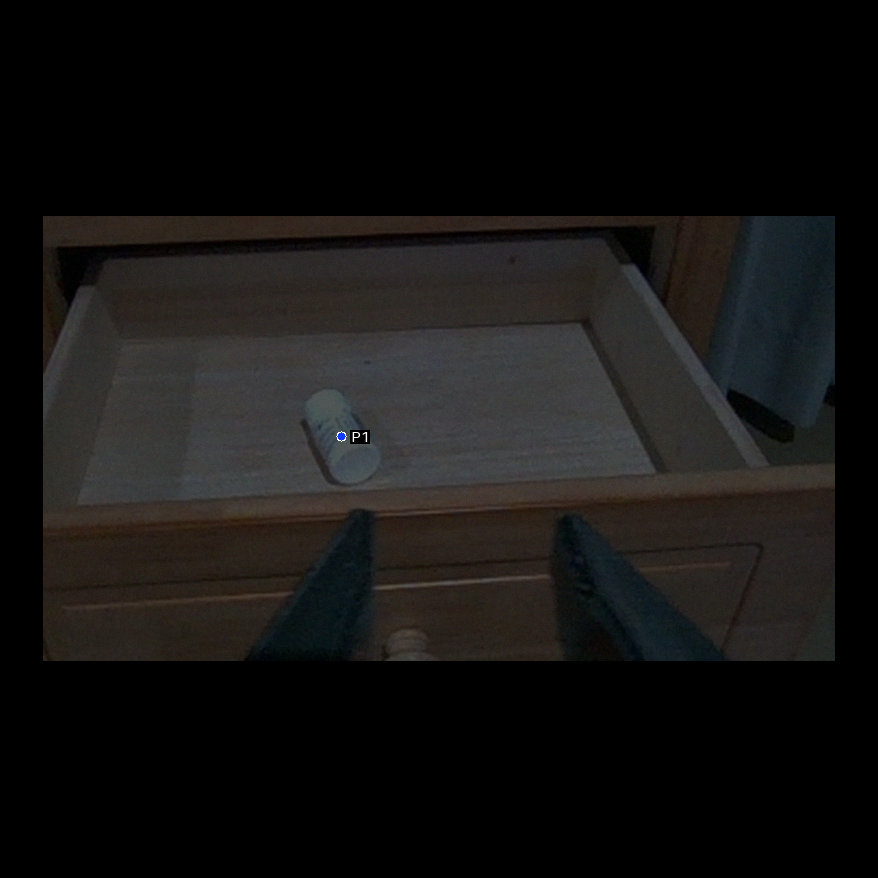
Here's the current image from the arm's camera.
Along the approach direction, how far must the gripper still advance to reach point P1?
Estimated 30.7 cm.
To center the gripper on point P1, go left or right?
From what I can see, left.
